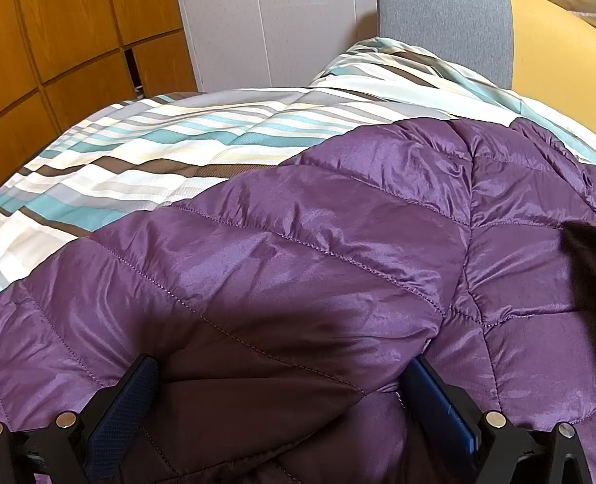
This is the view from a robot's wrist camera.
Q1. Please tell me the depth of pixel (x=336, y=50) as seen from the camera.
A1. Around 100.3 cm

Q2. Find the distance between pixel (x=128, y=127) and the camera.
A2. Around 32.7 cm

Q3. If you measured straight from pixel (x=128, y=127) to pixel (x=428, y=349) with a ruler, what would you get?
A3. Around 40.3 cm

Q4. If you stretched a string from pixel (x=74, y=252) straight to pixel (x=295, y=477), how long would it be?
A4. Around 14.8 cm

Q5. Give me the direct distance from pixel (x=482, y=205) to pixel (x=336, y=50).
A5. Around 114.4 cm

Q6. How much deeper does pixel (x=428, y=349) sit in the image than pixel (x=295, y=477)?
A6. Around 2.8 cm

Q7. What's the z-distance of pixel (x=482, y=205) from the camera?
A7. Around 13.8 cm

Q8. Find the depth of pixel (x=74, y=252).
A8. Around 12.6 cm

